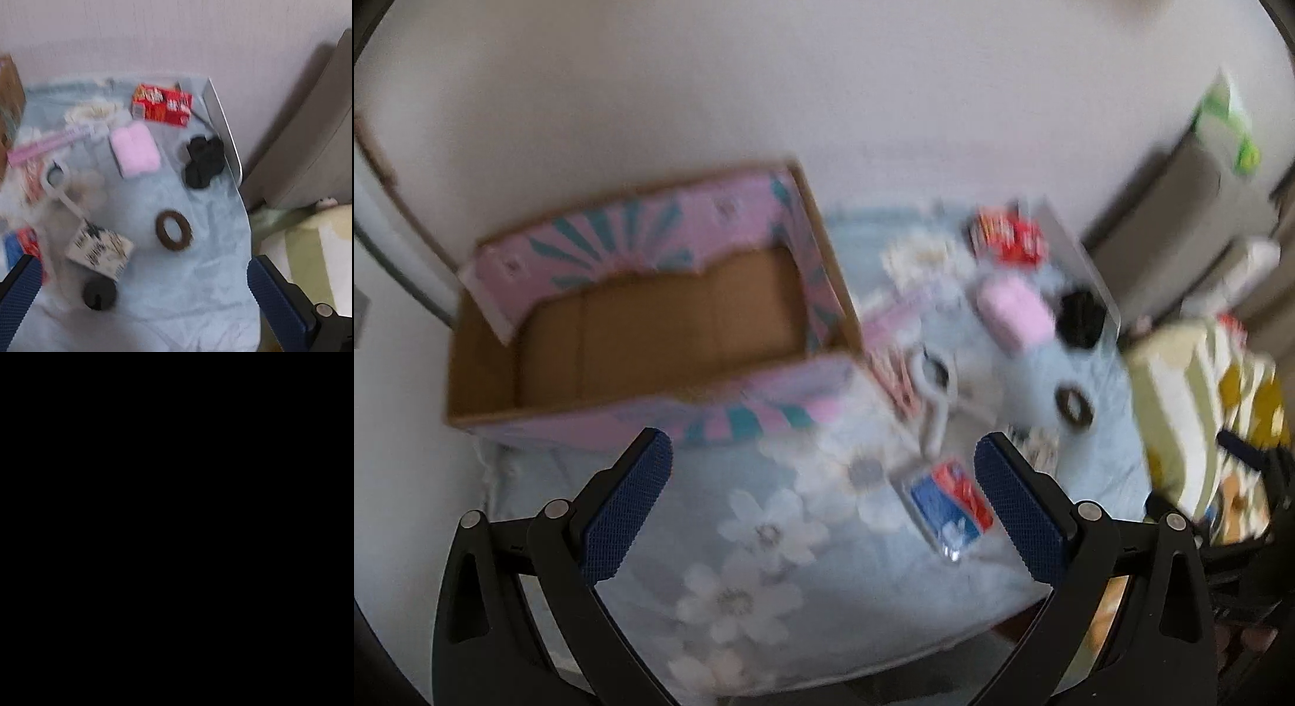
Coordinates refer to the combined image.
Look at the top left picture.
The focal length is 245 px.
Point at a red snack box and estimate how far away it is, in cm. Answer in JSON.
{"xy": [162, 104], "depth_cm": 33.6}
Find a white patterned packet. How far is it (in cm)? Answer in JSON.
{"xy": [100, 249], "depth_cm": 24.4}
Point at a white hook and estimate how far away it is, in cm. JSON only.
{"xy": [61, 187], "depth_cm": 30.1}
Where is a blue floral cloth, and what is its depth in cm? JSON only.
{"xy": [184, 307], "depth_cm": 23.7}
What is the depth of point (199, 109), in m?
0.365
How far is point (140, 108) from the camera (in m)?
0.339
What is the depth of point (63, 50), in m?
0.300
